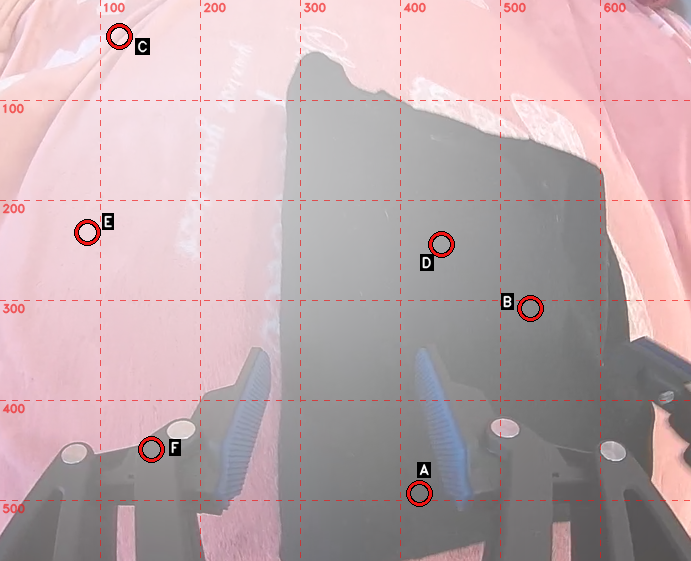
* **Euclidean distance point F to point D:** 136 millimeters.
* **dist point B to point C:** 427 millimeters.
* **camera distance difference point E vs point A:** 46 millimeters.
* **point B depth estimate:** 160 millimeters.
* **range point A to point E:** 210 millimeters.
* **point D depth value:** 162 millimeters.
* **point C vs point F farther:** Point C.
